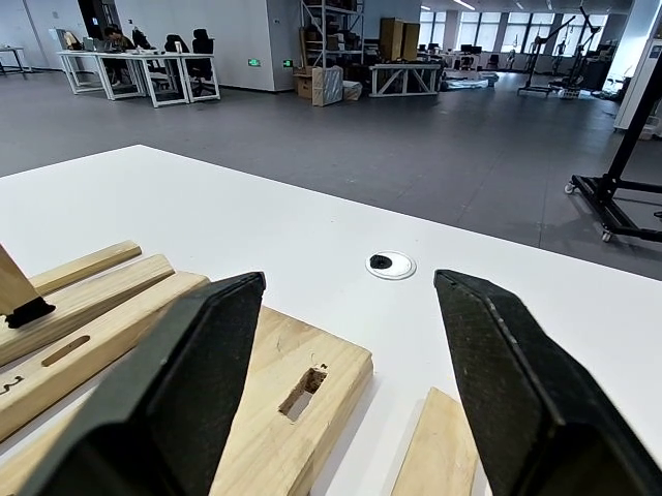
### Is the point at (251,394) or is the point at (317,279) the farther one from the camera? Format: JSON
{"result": "point at (317,279)"}

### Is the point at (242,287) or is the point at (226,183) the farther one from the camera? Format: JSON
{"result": "point at (226,183)"}

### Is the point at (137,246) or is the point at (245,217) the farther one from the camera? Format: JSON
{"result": "point at (245,217)"}

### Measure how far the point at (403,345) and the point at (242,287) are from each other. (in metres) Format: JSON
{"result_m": 0.201}

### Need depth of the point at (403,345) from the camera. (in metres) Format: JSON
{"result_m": 0.260}

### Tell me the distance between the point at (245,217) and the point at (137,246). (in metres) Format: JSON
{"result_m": 0.139}

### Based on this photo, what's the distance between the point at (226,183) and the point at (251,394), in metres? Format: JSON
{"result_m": 0.444}

